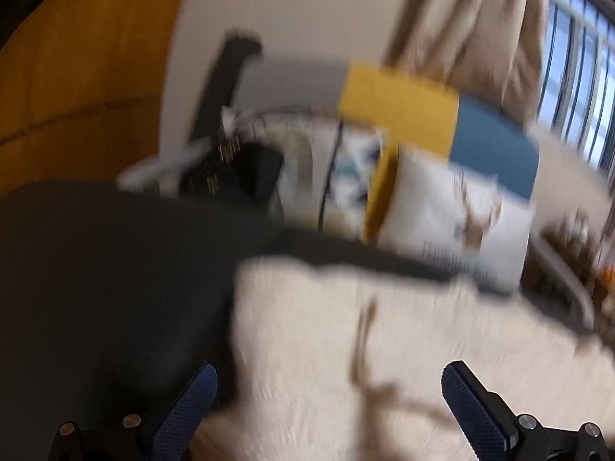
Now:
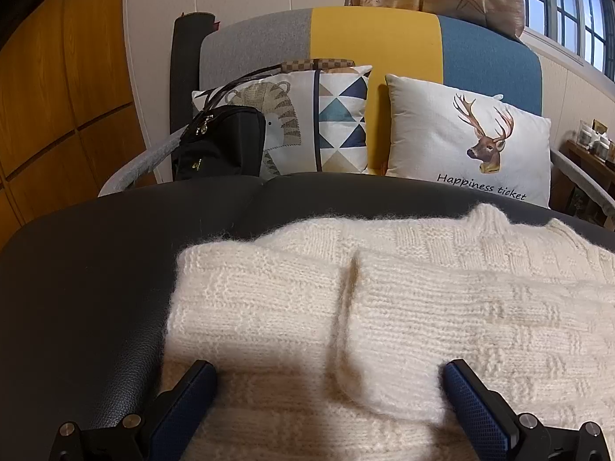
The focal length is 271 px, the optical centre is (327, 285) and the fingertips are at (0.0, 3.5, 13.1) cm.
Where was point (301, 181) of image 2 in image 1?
[314, 236]
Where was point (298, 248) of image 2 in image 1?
[334, 286]
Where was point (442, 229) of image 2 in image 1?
[428, 292]
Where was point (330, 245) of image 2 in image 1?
[353, 288]
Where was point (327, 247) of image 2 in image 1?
[351, 289]
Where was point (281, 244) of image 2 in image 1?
[323, 280]
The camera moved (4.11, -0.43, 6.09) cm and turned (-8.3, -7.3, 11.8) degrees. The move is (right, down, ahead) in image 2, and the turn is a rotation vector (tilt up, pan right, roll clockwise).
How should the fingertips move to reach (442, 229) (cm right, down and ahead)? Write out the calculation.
In image 1: (428, 292)
Lens distortion: too large to triangulate
Depth ≈ 18.1 cm
Right of the camera ≈ 8.3 cm
Down from the camera ≈ -4.1 cm
Offset = (right, down, depth) - fingertips = (8.3, -4.1, 18.1) - (0.0, 3.5, 13.1) = (8.3, -7.6, 5.0) cm
Between the fingers? no
